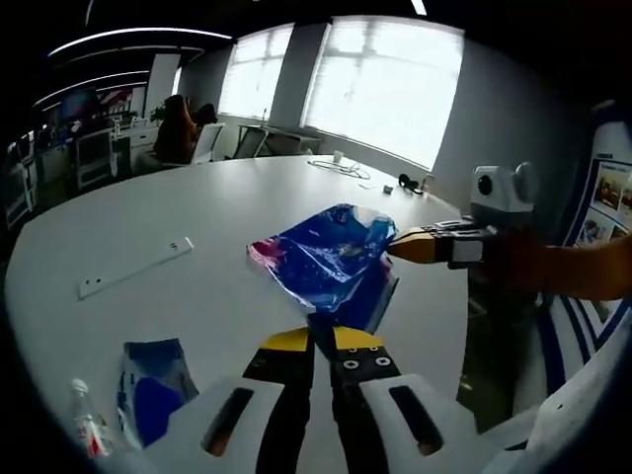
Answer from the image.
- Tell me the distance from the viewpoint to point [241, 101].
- Looking through the camera, point [241, 101] is about 302 cm away.
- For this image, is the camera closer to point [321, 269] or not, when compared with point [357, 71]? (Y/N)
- Y
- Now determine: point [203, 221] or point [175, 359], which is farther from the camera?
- Between point [203, 221] and point [175, 359], the more distant from the lens is point [203, 221].
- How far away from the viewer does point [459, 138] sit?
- The depth of point [459, 138] is 152 cm.
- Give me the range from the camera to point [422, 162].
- Point [422, 162] has a depth from the camera of 189 cm.
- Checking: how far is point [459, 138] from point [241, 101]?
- As the crow flies, point [459, 138] to point [241, 101] is 352 cm.
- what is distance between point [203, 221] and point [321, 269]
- distance from point [203, 221] to point [321, 269] is roughly 45 cm
